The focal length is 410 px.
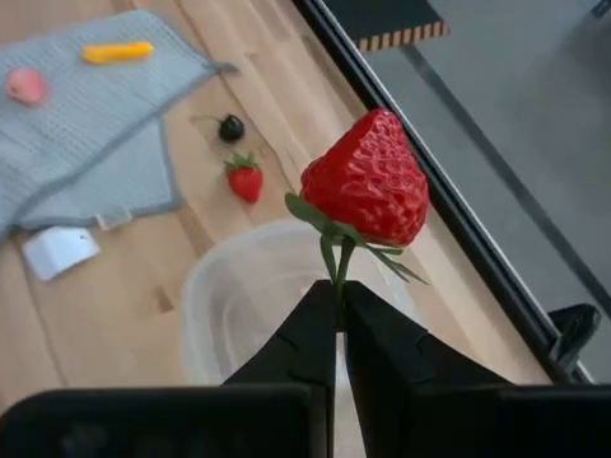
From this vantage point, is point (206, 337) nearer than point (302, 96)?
Yes

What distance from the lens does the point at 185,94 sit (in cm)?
41.8

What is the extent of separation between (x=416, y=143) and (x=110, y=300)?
1.140 feet

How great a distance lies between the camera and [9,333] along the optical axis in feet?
0.99

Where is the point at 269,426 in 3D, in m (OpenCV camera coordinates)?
(-0.003, 0.017, 0.036)

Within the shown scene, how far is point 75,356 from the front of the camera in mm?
307

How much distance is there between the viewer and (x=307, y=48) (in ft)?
1.61

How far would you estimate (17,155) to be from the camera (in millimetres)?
338

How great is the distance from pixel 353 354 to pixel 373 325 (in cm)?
1.6

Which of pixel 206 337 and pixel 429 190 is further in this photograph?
pixel 429 190

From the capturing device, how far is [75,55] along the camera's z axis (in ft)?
1.31

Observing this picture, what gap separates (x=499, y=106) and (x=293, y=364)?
6.823 ft

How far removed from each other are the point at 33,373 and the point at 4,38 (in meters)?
0.32

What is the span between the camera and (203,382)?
0.962ft

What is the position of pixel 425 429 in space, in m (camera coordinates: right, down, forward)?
(0.016, 0.027, 0.055)

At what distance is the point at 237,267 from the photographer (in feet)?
1.16

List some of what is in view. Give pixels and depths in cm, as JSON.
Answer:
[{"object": "tupperware", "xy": [237, 299], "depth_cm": 33.7}, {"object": "strawberry", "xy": [367, 178], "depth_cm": 11.9}]

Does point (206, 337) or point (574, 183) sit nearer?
point (206, 337)
